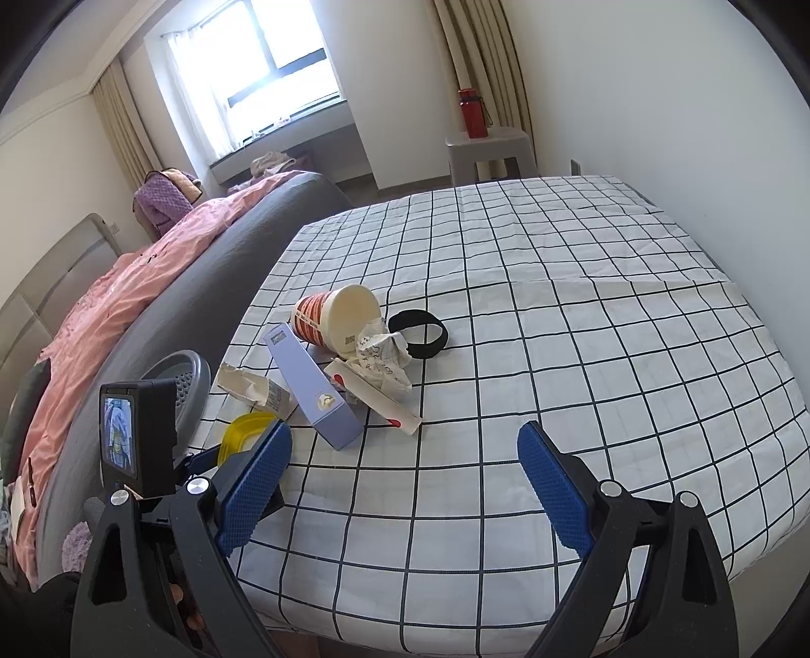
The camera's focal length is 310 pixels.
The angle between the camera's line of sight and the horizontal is 41 deg.
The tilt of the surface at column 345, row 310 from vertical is 16 deg.
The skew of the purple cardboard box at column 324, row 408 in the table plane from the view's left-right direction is 52 deg.
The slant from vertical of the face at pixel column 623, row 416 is 90 deg.
